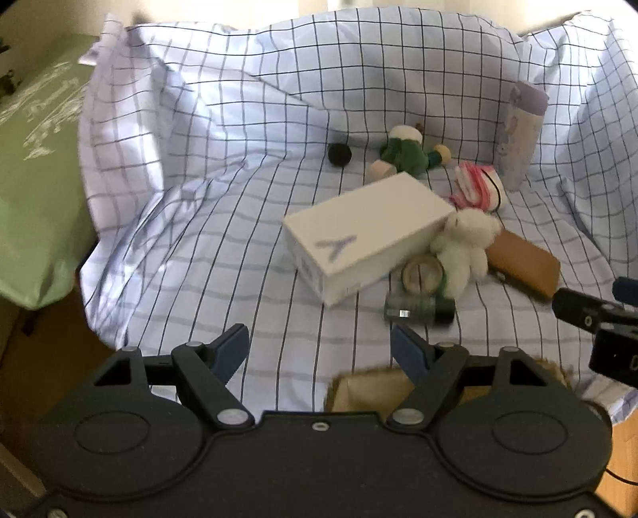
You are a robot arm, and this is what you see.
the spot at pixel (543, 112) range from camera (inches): 12.3
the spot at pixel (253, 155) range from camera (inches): 18.2
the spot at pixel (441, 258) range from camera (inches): 11.8
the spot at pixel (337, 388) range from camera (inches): 8.5
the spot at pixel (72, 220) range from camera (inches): 8.9
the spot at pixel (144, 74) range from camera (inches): 12.8
